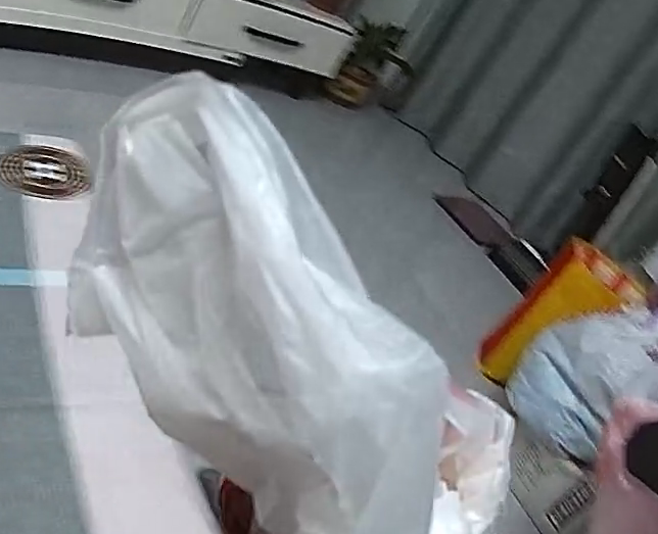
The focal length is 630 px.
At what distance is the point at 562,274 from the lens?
123.2 centimetres

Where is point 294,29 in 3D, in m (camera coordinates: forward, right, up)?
(2.038, -0.125, 0.816)

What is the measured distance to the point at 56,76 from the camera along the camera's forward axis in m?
1.598

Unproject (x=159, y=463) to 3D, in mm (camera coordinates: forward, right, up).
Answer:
(307, -89, -99)

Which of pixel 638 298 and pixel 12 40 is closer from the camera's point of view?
pixel 638 298

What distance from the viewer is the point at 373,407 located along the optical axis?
0.073 metres

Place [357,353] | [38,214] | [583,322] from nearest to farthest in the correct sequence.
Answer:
[357,353] → [38,214] → [583,322]

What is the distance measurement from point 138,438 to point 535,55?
7.604ft

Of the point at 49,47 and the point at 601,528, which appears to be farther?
the point at 49,47

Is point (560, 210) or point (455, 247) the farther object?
point (560, 210)

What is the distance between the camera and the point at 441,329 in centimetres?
144.1

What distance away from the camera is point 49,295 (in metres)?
0.365

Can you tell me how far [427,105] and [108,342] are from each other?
8.158 ft

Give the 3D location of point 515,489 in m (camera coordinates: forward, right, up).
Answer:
(1.061, 0.341, -0.401)

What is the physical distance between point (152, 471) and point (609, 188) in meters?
1.719

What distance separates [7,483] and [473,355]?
126.0 cm

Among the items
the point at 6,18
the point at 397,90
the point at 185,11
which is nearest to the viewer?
the point at 6,18

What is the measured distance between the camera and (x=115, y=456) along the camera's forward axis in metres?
0.297

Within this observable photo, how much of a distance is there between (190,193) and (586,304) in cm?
123.3

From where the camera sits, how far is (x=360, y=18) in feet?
7.842

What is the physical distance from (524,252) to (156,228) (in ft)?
6.454

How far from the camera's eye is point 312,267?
79 mm

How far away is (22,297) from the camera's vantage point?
1.158ft
